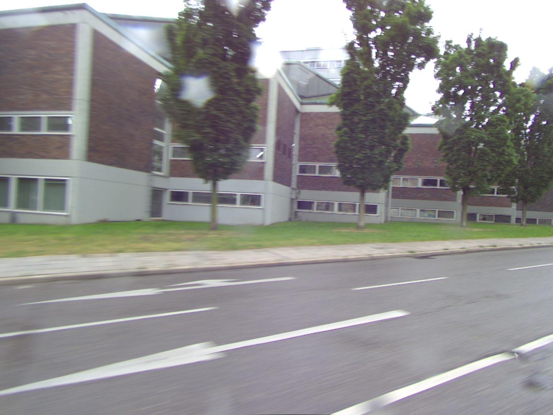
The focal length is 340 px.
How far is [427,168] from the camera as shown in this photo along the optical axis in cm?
3177

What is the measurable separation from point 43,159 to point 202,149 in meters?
8.10

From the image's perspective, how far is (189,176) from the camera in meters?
22.7

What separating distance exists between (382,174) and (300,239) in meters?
9.06

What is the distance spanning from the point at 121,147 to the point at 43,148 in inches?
136

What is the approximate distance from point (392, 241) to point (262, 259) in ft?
23.1

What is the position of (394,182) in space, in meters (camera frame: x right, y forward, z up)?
(11.51, 32.65, 2.37)

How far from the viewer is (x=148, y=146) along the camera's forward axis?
2109cm

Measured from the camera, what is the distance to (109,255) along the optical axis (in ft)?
28.9

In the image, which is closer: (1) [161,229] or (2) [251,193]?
(1) [161,229]

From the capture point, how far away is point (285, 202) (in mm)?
25687

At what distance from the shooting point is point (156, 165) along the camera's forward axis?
23.3 metres

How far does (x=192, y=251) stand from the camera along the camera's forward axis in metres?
9.98

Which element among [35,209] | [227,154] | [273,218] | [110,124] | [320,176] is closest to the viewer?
[227,154]

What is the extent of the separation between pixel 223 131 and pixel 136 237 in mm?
5888

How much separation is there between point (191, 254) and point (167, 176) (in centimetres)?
1484

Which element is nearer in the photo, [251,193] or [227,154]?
[227,154]

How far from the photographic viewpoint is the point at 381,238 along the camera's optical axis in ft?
48.7

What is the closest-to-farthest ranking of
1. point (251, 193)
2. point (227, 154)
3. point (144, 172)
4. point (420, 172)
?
point (227, 154)
point (144, 172)
point (251, 193)
point (420, 172)

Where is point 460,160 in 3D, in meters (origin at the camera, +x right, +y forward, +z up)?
(13.52, 24.30, 3.27)

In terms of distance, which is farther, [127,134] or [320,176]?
[320,176]

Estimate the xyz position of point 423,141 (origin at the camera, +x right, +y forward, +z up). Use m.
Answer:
(14.10, 31.97, 6.06)

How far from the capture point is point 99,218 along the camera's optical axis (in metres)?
17.5
